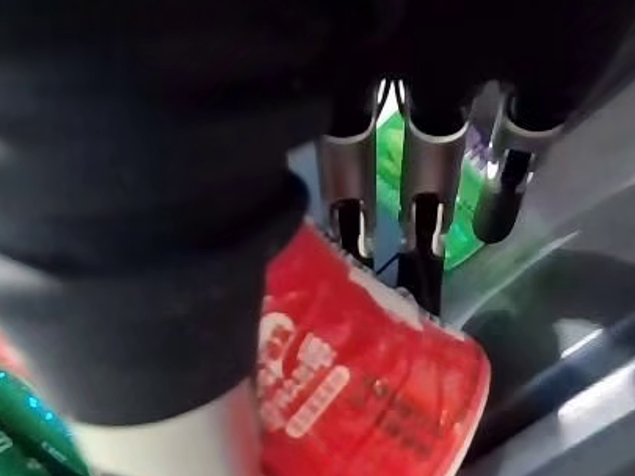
How far does the camera sit from the point at (634, 443), in mm? Format: JSON
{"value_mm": 73}
is the point at (123, 400) further away than 30 mm from cam
Format: JSON
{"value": true}
Between the point at (504, 71) and the point at (85, 417), which is further from where the shot was taken? Format: JSON
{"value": "point at (504, 71)"}
How far is the canister near (364, 426) from where the picture was taken, in mm? Format: JSON
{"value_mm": 90}
What's the depth to the point at (215, 312), in mm? Format: JSON
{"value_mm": 63}
If I'm looking through this camera, how far away is the point at (306, 310), in mm? Format: JSON
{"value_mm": 96}
